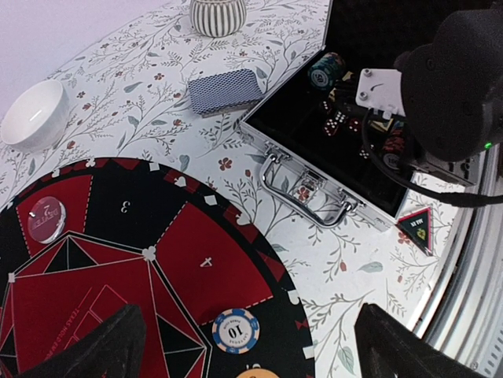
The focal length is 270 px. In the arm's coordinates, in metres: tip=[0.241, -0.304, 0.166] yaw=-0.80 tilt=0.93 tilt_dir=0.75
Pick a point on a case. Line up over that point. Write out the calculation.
Case: at (369, 31)
Going straight down, the gripper lands at: (246, 318)
Error right in the image ≈ 0.165 m
Error up in the image ≈ 0.328 m
Image right, in the arm's axes = (cos(yaw), sin(yaw)) = (cos(-0.80), sin(-0.80)) = (0.697, -0.717)
Image up, in the arm's axes = (-sin(yaw), cos(yaw)) = (0.717, 0.697)
Move = error right * image right + error up * image up = 0.165 * (0.697, -0.717) + 0.328 * (0.717, 0.697) = (0.350, 0.110) m
Target = tip + move = (0.241, -0.304) + (0.350, 0.110) = (0.591, -0.194) m
Length of the move = sqrt(0.350^2 + 0.110^2) = 0.367 m
Lined up to begin with (within 0.02 m)? 0.367 >= 0.02, so no
